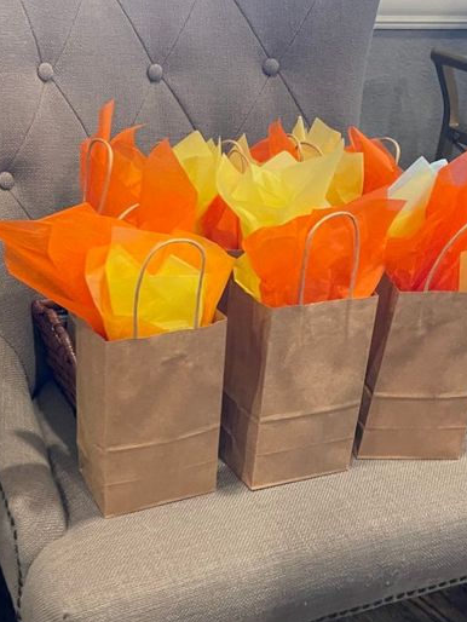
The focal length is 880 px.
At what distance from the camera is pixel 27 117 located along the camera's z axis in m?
1.05

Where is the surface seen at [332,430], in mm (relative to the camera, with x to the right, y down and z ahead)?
(105, 129, 951)

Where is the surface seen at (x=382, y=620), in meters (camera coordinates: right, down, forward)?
(0.24, 0.50, 1.41)

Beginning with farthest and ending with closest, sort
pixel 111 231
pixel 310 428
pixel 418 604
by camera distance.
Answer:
pixel 418 604 → pixel 310 428 → pixel 111 231

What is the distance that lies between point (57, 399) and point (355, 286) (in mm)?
415

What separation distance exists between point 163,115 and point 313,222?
0.39m

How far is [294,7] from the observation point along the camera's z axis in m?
1.19

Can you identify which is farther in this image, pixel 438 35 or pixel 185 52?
pixel 438 35

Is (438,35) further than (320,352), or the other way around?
(438,35)

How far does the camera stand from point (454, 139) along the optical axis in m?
1.51

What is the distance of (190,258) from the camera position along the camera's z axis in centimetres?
84

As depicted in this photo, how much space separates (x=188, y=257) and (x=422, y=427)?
0.36 m

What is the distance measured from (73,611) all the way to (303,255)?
1.29ft

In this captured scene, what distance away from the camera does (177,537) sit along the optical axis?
847mm

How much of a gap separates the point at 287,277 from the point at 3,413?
0.35 meters

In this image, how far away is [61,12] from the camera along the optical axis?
1056 mm

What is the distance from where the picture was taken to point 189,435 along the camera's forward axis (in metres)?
0.87

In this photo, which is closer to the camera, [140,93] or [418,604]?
[140,93]

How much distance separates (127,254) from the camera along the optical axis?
0.79 meters

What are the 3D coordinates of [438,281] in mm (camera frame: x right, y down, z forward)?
(217, -30, 962)

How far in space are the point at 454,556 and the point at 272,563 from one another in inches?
8.8

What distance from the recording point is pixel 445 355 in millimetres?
977

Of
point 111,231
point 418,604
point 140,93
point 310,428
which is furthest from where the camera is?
point 418,604
